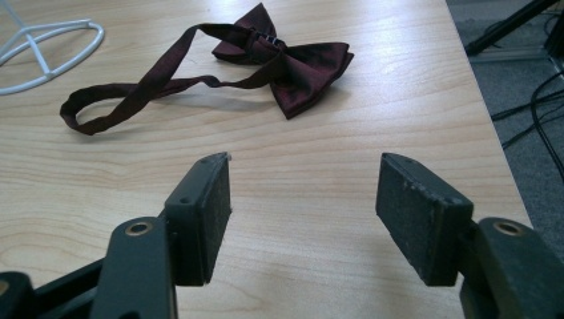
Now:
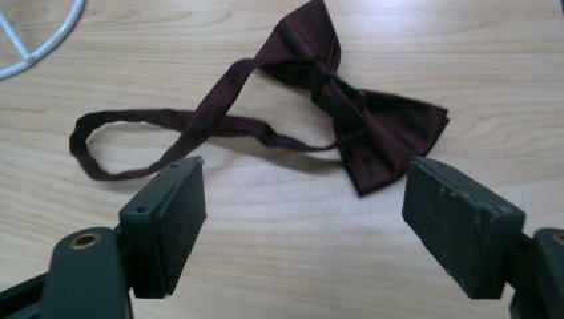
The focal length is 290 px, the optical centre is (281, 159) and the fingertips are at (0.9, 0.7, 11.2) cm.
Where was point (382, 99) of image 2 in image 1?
[302, 49]
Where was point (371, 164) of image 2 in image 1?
[294, 93]
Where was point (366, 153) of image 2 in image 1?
[291, 89]
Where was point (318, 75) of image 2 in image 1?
[252, 37]
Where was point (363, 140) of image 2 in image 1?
[288, 78]
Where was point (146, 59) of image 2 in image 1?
[137, 65]
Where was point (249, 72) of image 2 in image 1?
[194, 34]
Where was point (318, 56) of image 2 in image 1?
[254, 29]
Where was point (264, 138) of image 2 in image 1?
[209, 82]
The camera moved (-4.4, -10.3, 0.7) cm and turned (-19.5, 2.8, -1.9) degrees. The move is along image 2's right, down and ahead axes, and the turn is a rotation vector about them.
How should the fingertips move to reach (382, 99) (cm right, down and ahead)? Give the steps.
Same point in image 1: (302, 49)
Lens distortion: small
Corrected for the turn = (302, 49) rotated by (19.5, -2.8, 1.9) degrees = (297, -85)
Disparity in y = -85 − 99 = -184 px
Pixels from centre = -85 − 159 = -244 px
Depth = (focal length × move down − pixels from centre × move ahead) ÷ disparity = (290 × (-10.3) − (-244) × 0.7) ÷ (-184) = (-2987 − (-170.8)) ÷ (-184) = -2816.2 ÷ (-184) = 15.3 cm
Right of the camera = (x − centre x) × depth ÷ focal length = (382 − 281) × 15.3 ÷ 290 = 5.3 cm
Down from the camera = (y − centre y) × depth ÷ focal length = (99 − 159) × 15.3 ÷ 290 = -3.2 cm
From the fingertips = (right, down, depth) − fingertips = (5.3, -3.2, 15.3) − (0.9, 0.7, 11.2) = (4.4, -3.9, 4.1) cm
Between the fingers? no
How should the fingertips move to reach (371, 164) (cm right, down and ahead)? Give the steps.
Same point in image 1: (294, 93)
Lens distortion: small
Corrected for the turn = (294, 93) rotated by (19.5, -2.8, 1.9) degrees = (285, -24)
Disparity in y = -24 − 164 = -188 px
Pixels from centre = -24 − 159 = -183 px
Depth = (focal length × move down − pixels from centre × move ahead) ÷ disparity = (290 × (-10.3) − (-183) × 0.7) ÷ (-188) = (-2987 − (-128.1)) ÷ (-188) = -2858.9 ÷ (-188) = 15.2 cm
Right of the camera = (x − centre x) × depth ÷ focal length = (371 − 281) × 15.2 ÷ 290 = 4.7 cm
Down from the camera = (y − centre y) × depth ÷ focal length = (164 − 159) × 15.2 ÷ 290 = 0.3 cm
From the fingertips = (right, down, depth) − fingertips = (4.7, 0.3, 15.2) − (0.9, 0.7, 11.2) = (3.8, -0.4, 4.0) cm
Between the fingers? no
